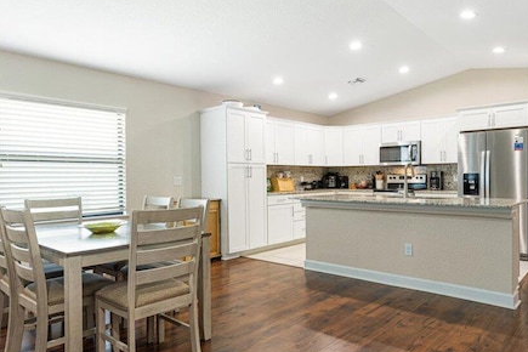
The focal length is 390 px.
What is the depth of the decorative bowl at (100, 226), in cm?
284.2
